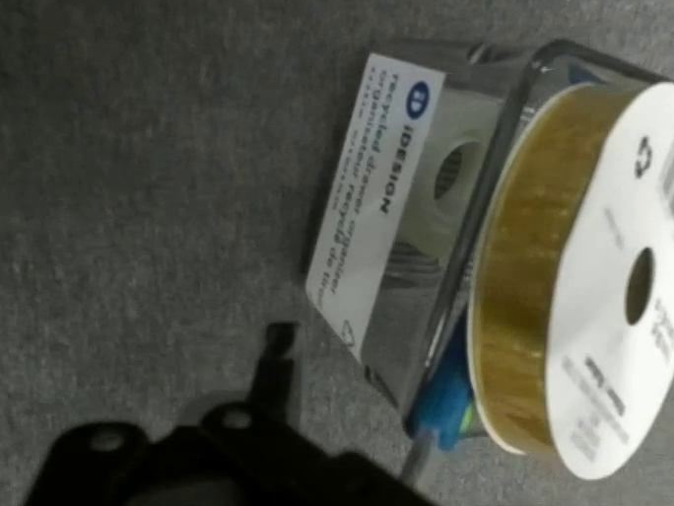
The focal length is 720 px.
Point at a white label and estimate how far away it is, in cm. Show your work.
Location: (398, 92)
Opposite edges: (329, 322), (408, 63)
Apparent span = √((408 − 329)² + (322 − 63)²) = 271 px
True span ≈ 7.6 cm
Distance = focal length × true span ÷ apparent span = 720 × 7.6 ÷ 271 = 20.2 cm
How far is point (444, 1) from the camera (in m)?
0.225
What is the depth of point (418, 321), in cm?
17.2
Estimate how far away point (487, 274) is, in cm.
15.3
